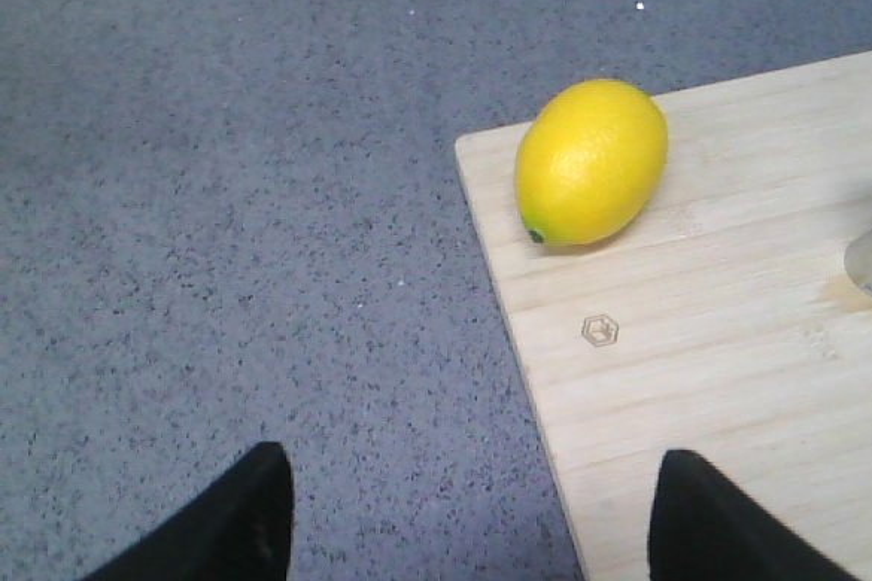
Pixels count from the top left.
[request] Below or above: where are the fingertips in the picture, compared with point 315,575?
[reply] The fingertips appear above point 315,575 in the picture.
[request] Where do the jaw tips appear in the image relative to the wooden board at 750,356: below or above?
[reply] In the image, the jaw tips are below the wooden board at 750,356.
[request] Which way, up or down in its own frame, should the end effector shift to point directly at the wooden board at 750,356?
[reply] In the tool frame, the vertical direction toward the wooden board at 750,356 is down.
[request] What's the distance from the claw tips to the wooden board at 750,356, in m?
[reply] 0.253 meters.
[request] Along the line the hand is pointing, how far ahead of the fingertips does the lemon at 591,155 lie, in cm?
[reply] 22.6 centimeters more.
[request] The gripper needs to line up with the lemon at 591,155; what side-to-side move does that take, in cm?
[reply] Roughly 5.3 centimeters to the right for the lemon at 591,155.
